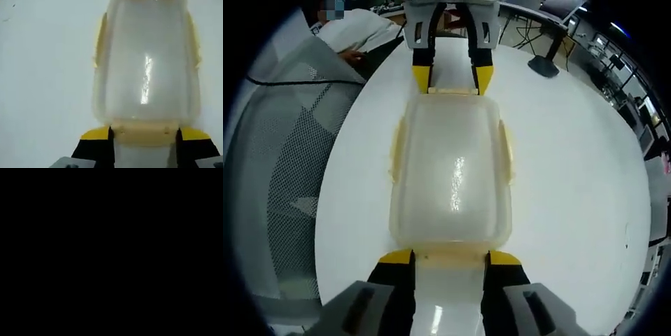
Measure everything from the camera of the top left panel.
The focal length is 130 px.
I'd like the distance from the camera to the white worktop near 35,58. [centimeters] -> 19.8 cm
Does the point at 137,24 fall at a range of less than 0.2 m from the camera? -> yes
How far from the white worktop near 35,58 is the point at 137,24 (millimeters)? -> 173 mm
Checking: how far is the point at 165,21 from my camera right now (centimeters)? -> 14.1 cm
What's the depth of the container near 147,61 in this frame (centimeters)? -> 13.8 cm
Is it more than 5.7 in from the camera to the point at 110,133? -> no
